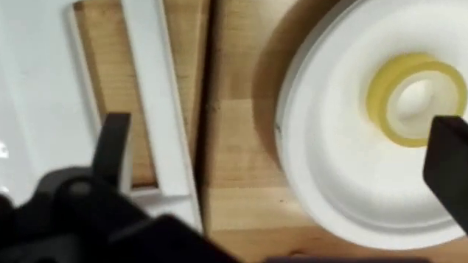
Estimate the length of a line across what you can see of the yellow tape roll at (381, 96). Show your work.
Physical size: about 4.7 cm
Edge pixels: (376, 127), (451, 65)
Size in pixels = sqrt((451 - 376)^2 + (127 - 65)^2) = 97 px
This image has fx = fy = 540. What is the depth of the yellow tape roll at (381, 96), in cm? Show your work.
Depth = focal length * physical size / size in pixels = 540 * 4.7 / 97 = 26.2 cm
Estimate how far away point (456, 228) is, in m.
0.30
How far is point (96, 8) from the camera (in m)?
0.25
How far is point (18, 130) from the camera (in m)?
0.23
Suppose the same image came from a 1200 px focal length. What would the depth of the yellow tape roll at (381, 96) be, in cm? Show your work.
Depth = focal length * physical size / size in pixels = 1200 * 4.7 / 97 = 58.1 cm
